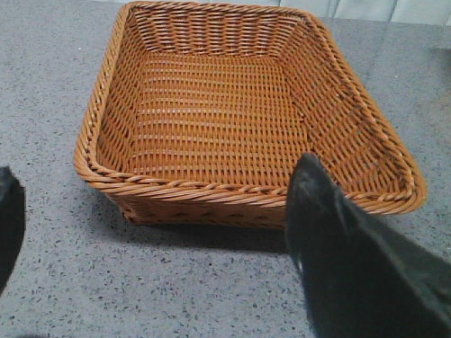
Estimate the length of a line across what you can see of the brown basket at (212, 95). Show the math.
Physical size ≈ 24.3 cm
Edges: (87, 111), (385, 119)
Apparent size = sqrt((385 - 87)^2 + (119 - 111)^2) = 298 px
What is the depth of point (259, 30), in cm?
55.6
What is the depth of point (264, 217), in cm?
31.4
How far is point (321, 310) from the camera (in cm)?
9.1
